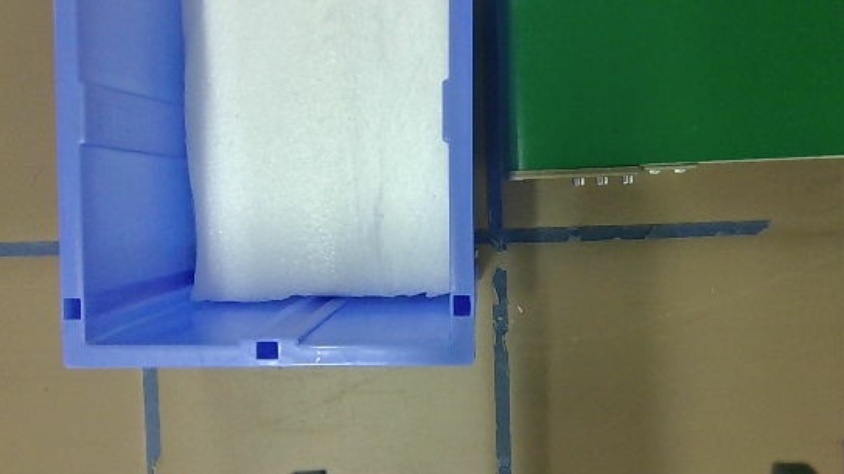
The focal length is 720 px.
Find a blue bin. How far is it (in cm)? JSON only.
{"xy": [126, 201], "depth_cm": 39.1}
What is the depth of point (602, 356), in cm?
49.3
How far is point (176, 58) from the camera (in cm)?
44.6
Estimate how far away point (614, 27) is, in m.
0.411
